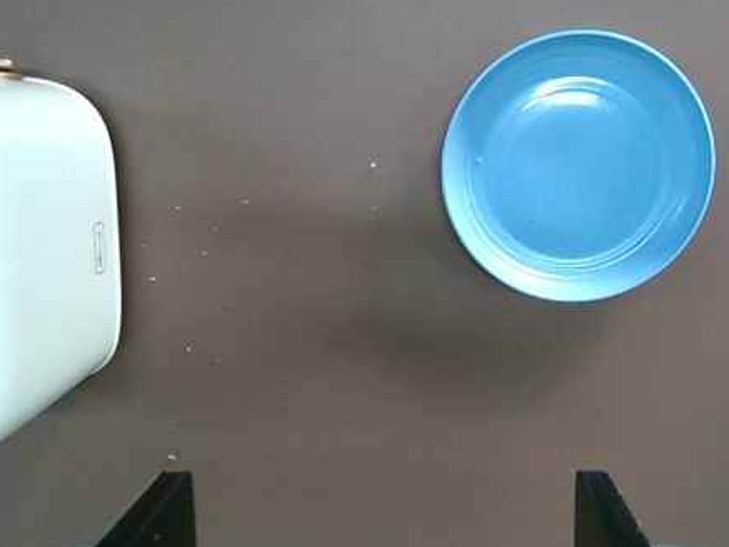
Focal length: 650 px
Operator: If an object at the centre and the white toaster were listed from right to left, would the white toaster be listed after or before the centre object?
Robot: after
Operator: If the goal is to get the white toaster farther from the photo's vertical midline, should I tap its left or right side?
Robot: right
